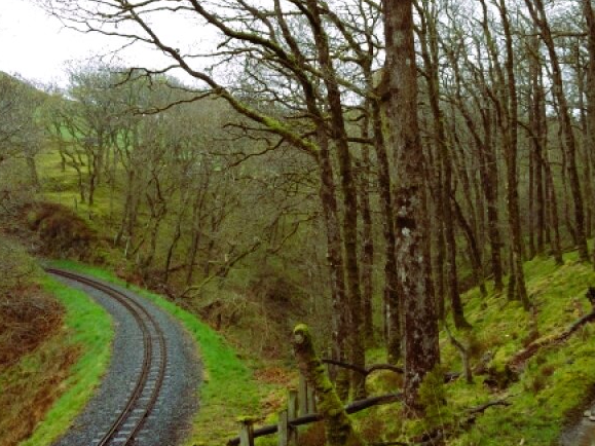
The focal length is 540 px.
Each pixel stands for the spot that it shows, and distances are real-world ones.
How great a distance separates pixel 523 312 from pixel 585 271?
3883 mm

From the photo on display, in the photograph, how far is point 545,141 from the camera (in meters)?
23.5

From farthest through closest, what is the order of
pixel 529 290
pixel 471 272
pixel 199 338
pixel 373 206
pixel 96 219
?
pixel 96 219
pixel 471 272
pixel 373 206
pixel 199 338
pixel 529 290

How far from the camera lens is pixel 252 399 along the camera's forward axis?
1866 cm

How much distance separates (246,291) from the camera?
3750cm

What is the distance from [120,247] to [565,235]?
35.8 metres

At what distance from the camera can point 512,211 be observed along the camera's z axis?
1595 centimetres

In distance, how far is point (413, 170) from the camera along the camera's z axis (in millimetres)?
7044

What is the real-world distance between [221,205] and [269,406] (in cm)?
2339

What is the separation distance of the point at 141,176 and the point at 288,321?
1621 centimetres

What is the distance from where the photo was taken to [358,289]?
12.7 metres

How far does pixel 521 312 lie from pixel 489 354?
211 inches

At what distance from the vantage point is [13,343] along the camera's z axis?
28326 mm

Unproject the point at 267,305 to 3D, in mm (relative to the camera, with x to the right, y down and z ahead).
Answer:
(-2086, 5890, 38630)

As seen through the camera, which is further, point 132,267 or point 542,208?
point 132,267

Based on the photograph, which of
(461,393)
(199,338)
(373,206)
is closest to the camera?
(461,393)

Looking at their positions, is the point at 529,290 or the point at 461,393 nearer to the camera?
the point at 461,393

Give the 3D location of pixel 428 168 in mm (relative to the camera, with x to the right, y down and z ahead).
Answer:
(4526, -1904, 18562)

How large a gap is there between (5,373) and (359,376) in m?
20.4

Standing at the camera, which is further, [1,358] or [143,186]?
[143,186]

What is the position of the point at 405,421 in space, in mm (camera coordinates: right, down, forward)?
(1450, 2675, 7112)

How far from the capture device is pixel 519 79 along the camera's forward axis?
94.7 ft

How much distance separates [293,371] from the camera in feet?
79.1
